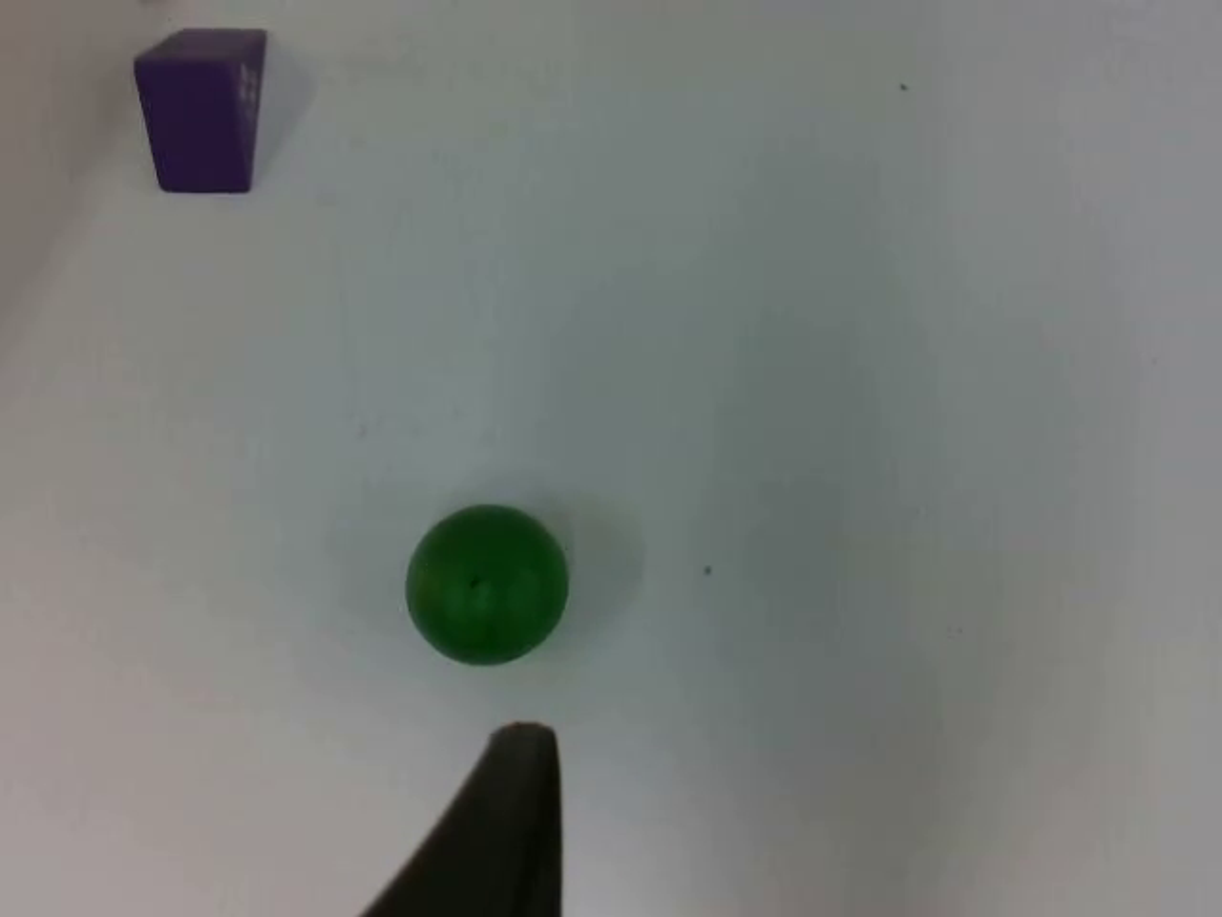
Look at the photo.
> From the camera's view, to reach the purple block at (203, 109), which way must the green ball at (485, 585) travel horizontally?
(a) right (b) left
b
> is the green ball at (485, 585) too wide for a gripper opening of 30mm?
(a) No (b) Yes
b
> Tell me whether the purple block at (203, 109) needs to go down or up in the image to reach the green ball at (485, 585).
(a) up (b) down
b
